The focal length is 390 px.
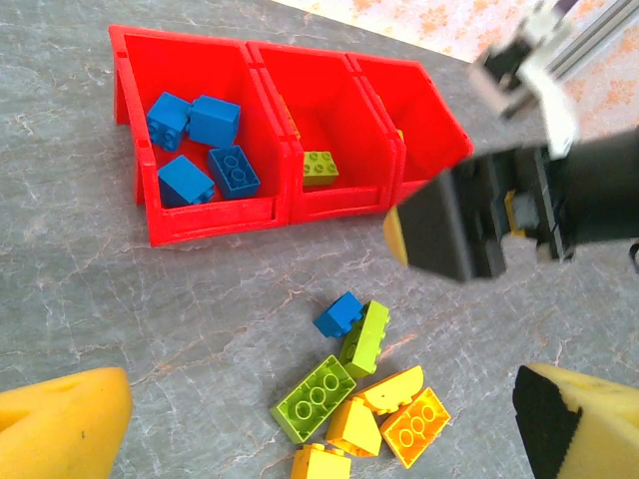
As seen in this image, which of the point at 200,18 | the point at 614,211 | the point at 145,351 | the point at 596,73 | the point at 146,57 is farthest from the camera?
the point at 596,73

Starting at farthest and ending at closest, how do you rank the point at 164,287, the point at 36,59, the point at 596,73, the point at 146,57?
the point at 596,73 > the point at 36,59 > the point at 146,57 > the point at 164,287

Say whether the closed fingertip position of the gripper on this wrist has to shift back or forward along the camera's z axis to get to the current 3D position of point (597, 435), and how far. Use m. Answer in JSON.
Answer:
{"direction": "back", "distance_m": 0.029}

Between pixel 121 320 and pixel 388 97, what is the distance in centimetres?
41.0

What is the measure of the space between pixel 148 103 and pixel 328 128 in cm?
19.9

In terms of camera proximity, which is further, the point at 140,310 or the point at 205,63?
the point at 205,63

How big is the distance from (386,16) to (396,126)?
0.260m

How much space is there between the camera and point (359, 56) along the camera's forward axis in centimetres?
44.9

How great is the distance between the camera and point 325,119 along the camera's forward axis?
0.469 m

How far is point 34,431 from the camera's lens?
0.222 feet

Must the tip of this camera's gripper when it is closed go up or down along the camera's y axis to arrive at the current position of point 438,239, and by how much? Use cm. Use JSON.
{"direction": "up", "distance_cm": 3.6}

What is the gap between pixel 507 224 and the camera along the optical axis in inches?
7.80

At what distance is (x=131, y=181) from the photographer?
34.7 cm

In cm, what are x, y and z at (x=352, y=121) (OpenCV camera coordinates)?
(4.2, -13.1, 43.0)

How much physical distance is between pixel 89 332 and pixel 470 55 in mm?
814

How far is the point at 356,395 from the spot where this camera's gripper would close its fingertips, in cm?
23.9

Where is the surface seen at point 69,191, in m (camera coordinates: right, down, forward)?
(-0.201, -0.041, 0.320)

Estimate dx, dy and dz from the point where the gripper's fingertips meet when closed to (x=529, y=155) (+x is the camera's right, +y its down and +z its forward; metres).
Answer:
(0.102, -0.076, 0.094)

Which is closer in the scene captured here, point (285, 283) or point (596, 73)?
point (285, 283)

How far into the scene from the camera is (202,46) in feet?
1.162

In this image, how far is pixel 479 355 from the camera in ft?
1.362

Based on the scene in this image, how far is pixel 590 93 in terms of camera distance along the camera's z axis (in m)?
0.799

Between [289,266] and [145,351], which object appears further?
[289,266]

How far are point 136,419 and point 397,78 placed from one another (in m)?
0.458

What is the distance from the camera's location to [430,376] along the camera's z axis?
378 mm

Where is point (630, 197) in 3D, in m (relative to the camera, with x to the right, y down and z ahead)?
(0.148, -0.020, 0.182)

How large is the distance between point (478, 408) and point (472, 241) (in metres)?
0.260
